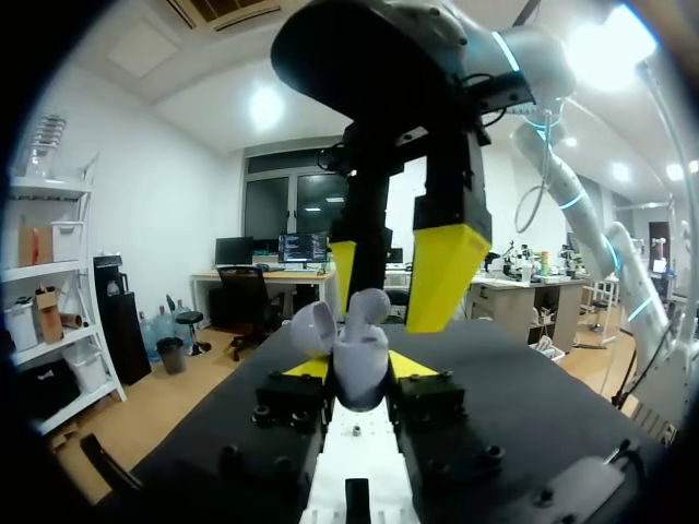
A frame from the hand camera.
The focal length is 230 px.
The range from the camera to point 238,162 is 9.3 ft.
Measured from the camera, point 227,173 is 9.1 ft away.
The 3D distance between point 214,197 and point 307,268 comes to 5.4 ft.
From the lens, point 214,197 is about 8.3 ft away.
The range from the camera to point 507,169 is 7.9 ft.
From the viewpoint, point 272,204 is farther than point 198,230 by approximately 2.4 ft.
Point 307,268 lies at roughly 8.4 ft from the camera.
